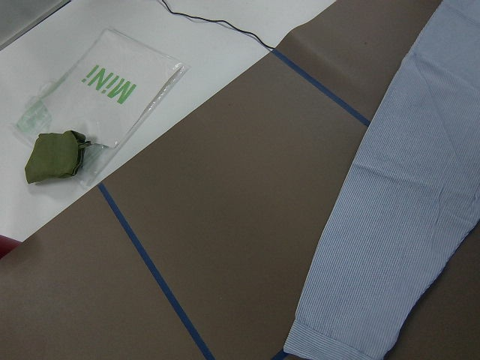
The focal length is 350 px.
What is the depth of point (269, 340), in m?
0.454
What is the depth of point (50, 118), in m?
0.836
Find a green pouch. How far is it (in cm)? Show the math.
Pixel: (57, 154)
Edge pixels: (28, 159), (84, 150)
Apparent span = √((84 − 28)² + (159 − 150)²) = 57 px
Physical span ≈ 12.5 cm
Depth = focal length × physical span / apparent span = 350 × 12.5 / 57 = 76.8 cm
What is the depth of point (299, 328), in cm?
44.9
